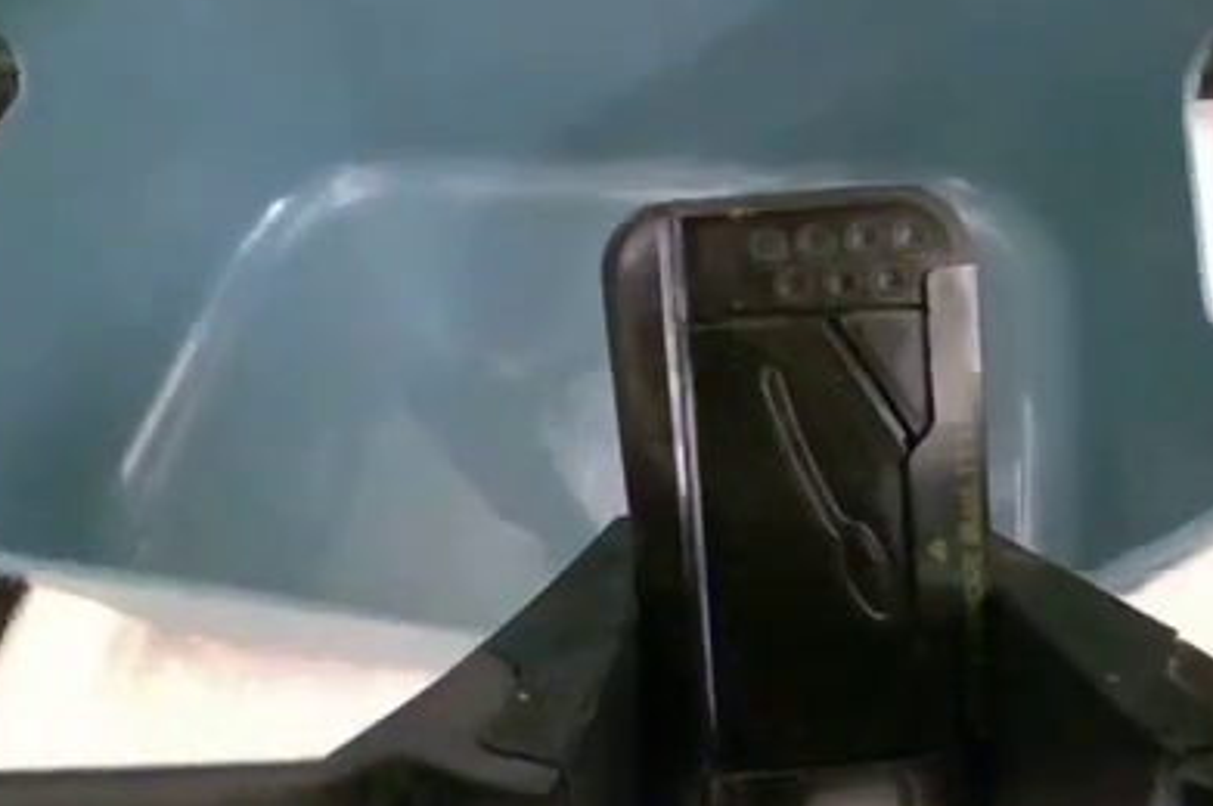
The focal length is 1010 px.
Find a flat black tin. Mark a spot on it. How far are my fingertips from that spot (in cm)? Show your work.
Where the fingertips would meet: pixel (809, 560), depth ≈ 10.9 cm
Flat black tin: pixel (798, 525), depth ≈ 8.1 cm
Forward = object depth − fingertip depth = 8.1 − 10.9 = -2.8 cm
Right of the fingertips ≈ -0.4 cm
Down from the fingertips ≈ -0.8 cm
Straight-line distance = √(forward² + right² + down²) = √((-2.8)² + (-0.4)² + (-0.8)²) = 2.9 cm
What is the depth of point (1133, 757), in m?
0.063
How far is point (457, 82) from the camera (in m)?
0.297
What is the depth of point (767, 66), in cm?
27.3
